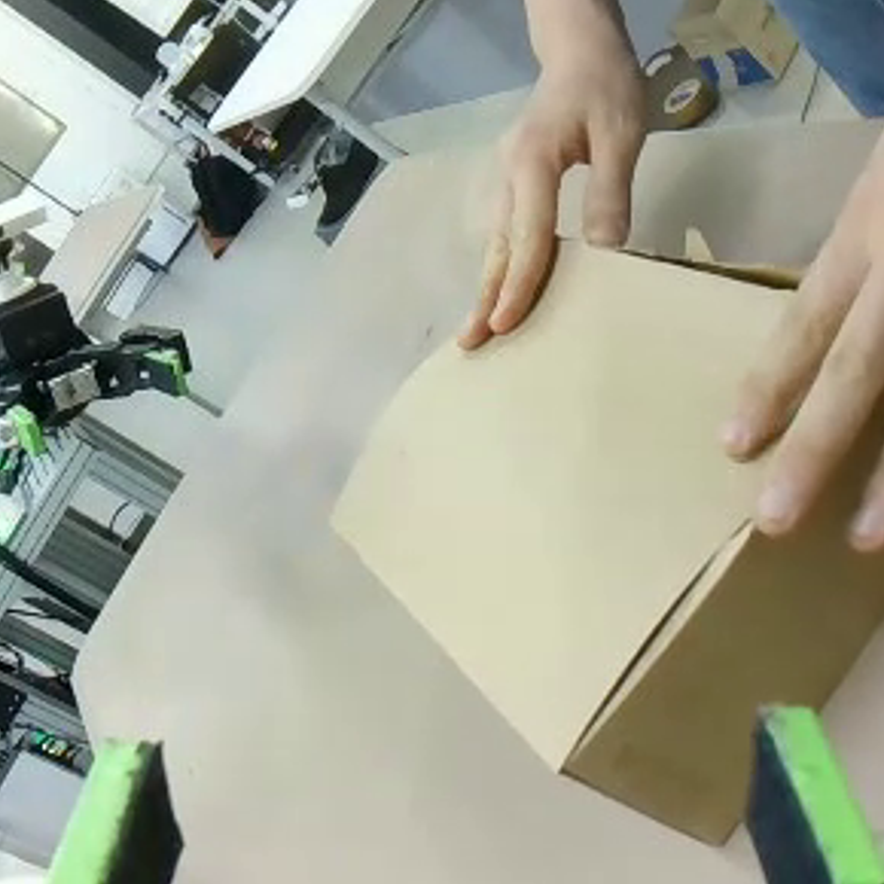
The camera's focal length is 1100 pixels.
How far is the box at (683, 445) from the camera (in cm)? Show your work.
True size ≈ 17.1 cm
Opposite edges: (498, 704), (786, 303)
Apparent size = sqrt((786 - 498)^2 + (704 - 303)^2) = 494 px
Distance from the camera = focal length * true size / apparent size = 1100 * 17.1 / 494 = 38.1 cm
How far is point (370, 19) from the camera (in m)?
1.63
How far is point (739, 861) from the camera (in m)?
0.35
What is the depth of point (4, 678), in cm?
204.5
